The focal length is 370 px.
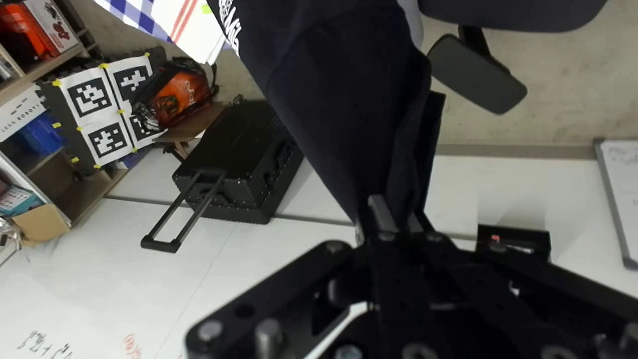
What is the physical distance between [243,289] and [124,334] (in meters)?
0.48

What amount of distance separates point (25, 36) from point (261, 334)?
2.23 m

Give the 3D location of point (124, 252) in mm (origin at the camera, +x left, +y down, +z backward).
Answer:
(915, 340, -1721)

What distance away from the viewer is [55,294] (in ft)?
5.36

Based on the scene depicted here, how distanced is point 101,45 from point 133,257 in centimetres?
119.1

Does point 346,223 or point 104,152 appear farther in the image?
point 104,152

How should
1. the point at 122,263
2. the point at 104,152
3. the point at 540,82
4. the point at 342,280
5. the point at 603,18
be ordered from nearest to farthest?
the point at 342,280, the point at 603,18, the point at 540,82, the point at 122,263, the point at 104,152

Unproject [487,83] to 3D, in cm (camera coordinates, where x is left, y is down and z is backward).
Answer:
(-37.6, -21.5, -81.9)

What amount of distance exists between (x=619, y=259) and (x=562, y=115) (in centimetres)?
62.7

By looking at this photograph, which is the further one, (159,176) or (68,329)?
(159,176)

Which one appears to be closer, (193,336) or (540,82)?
(193,336)

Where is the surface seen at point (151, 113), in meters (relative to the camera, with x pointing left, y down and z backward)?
(0.807, -0.317, -1.765)

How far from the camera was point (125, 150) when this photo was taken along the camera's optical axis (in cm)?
203.9

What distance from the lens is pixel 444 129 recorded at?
172.8cm

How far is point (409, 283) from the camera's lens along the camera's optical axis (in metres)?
0.10

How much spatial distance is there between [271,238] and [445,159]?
0.86m

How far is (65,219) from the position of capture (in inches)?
74.25

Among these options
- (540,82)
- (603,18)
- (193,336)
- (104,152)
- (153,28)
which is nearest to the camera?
(193,336)

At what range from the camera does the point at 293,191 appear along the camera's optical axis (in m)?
1.73

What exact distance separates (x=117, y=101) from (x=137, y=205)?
550 mm

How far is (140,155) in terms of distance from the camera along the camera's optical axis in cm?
225.8

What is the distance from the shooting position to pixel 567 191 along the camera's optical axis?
1404 millimetres

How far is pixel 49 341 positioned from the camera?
4.782 feet
